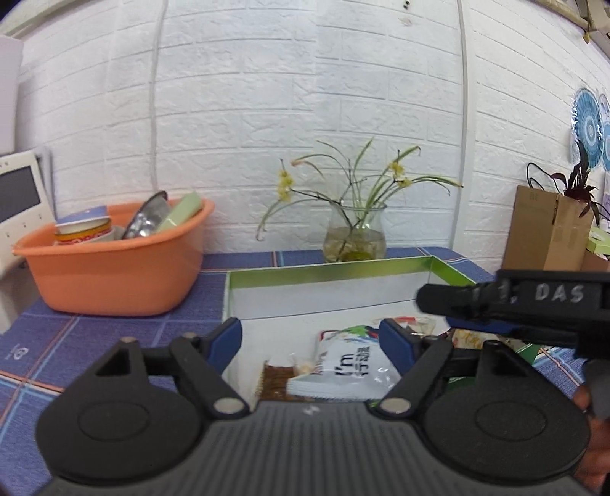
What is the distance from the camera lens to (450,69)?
48.6 centimetres

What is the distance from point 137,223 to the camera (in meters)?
0.295

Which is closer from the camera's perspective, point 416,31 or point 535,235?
point 416,31

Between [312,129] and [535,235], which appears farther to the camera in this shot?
[535,235]

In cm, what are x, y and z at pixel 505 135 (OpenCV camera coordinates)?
(48.5, -30.1, 55.7)

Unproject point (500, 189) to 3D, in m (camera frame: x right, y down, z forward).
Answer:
(0.482, -0.168, 0.610)

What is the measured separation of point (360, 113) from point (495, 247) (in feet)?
1.665

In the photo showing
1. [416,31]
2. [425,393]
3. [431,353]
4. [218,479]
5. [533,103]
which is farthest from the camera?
[533,103]

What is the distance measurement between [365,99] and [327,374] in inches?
19.90

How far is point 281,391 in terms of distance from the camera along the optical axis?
0.679 ft

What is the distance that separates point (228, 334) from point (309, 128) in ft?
1.546

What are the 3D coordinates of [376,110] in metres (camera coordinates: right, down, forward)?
(0.122, -0.285, 0.505)

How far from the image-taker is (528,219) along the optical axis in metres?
0.584

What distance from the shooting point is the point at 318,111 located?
0.492m

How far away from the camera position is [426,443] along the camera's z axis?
4.6 centimetres

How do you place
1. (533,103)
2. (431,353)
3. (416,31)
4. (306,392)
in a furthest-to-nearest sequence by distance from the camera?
1. (533,103)
2. (416,31)
3. (306,392)
4. (431,353)

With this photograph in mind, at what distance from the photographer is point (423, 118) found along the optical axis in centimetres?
52.3

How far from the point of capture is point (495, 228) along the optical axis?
648 millimetres

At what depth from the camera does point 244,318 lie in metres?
0.336

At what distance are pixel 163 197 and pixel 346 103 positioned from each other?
372 millimetres

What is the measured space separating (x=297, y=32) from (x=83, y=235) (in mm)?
517

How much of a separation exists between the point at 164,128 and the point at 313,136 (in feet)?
0.961

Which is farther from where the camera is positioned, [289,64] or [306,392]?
[289,64]
